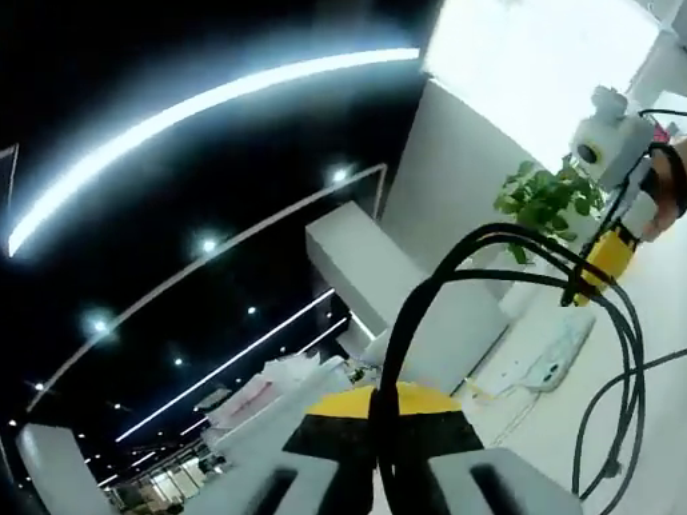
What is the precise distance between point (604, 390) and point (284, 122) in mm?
2764

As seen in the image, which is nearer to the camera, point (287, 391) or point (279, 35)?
point (287, 391)

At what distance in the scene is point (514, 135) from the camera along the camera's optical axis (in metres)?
2.056

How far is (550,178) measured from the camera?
0.684 m

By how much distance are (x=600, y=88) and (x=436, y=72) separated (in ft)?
9.641

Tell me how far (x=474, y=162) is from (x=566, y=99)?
1276mm

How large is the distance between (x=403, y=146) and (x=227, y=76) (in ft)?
8.495

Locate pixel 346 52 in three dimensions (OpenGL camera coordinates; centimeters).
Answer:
(-4.0, 154.9, -173.4)

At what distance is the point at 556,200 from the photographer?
64.2 cm

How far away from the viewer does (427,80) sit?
2565 mm

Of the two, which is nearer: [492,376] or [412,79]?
[492,376]

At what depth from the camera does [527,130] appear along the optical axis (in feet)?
6.268

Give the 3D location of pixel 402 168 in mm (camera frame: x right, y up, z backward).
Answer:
(805, 1249, -3758)

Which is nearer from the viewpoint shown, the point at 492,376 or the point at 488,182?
the point at 492,376

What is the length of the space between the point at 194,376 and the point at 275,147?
14.399ft

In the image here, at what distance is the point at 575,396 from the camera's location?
212 mm

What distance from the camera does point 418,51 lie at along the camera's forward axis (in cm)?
209.0

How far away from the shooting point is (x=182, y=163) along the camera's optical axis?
2050 mm

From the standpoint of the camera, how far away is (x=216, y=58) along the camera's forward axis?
156.1cm

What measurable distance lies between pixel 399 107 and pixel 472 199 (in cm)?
142.1

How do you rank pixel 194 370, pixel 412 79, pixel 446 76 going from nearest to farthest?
1. pixel 446 76
2. pixel 412 79
3. pixel 194 370

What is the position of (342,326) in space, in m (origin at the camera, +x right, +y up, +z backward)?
(-0.047, -1.379, -5.564)

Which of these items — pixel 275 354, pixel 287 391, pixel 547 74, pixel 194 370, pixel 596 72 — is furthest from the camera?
pixel 275 354
